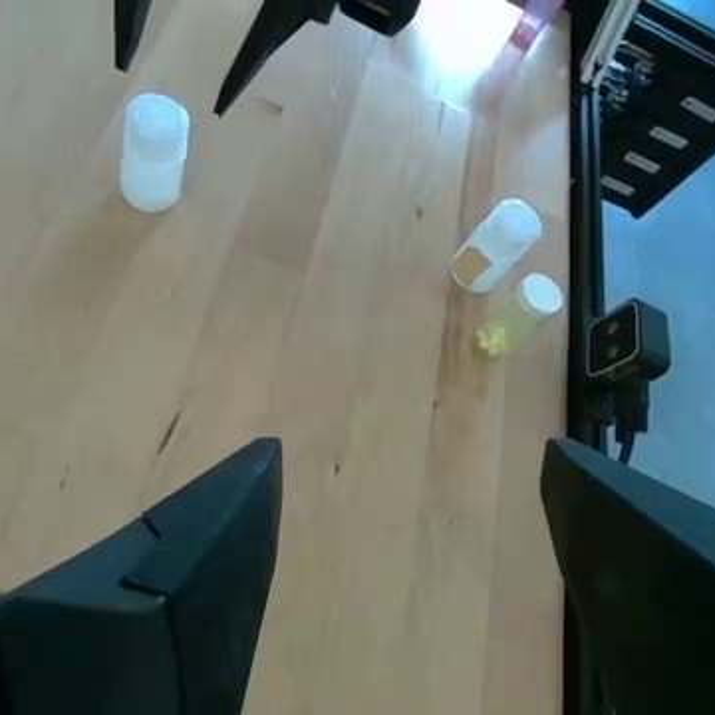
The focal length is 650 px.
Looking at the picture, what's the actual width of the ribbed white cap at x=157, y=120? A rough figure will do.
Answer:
31 millimeters
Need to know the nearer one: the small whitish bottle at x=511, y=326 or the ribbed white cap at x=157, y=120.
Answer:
the ribbed white cap
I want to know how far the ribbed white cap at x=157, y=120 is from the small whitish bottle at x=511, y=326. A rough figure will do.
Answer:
229 millimeters
